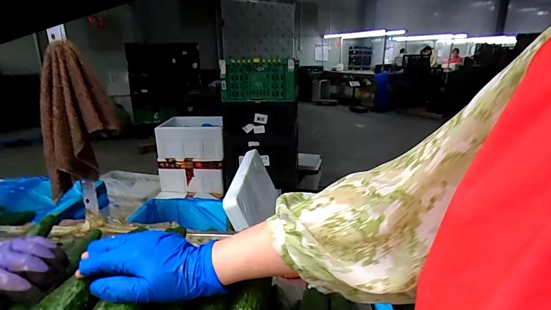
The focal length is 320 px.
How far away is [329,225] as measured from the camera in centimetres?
31.0

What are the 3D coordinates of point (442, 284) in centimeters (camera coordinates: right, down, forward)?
(12.5, 9.6, 23.5)

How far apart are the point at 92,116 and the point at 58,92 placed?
0.071 metres

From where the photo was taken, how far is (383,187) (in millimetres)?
293

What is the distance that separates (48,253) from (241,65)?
145.5 centimetres

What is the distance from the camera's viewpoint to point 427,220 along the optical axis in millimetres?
260

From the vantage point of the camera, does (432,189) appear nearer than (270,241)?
Yes

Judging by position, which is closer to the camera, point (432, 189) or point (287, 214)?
point (432, 189)

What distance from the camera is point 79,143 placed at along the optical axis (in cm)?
62.5

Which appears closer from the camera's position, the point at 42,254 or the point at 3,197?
the point at 42,254

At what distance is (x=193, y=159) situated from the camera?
221.2 cm

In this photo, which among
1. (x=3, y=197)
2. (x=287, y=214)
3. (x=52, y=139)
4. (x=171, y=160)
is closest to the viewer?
(x=287, y=214)

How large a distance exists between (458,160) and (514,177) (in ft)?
0.158

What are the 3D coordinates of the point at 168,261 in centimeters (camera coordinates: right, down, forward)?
(-11.3, 11.3, 33.4)

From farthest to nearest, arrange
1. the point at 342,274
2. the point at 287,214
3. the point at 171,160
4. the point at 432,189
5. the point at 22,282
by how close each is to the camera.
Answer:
the point at 171,160
the point at 22,282
the point at 287,214
the point at 342,274
the point at 432,189

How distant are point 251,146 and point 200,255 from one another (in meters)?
1.507

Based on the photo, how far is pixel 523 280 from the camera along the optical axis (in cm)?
14.5

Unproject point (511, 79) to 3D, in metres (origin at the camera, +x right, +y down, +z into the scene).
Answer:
(0.160, -0.051, 0.215)

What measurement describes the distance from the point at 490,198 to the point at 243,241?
23.6 centimetres

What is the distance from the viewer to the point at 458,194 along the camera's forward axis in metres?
0.226

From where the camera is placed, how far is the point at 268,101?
1707 millimetres

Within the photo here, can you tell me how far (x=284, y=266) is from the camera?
0.333 m

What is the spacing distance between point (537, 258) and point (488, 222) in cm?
5.5
